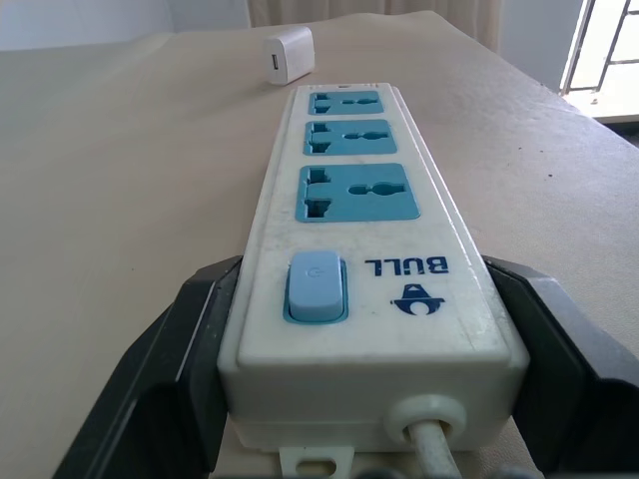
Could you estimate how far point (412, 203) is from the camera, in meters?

0.107 m, roughly.

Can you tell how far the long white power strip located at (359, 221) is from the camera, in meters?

Its depth is about 0.102 m.

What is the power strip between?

It is between the two black gripper fingers.

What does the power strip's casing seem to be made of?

It seems to be made of hard plastic.

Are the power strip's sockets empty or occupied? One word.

Empty

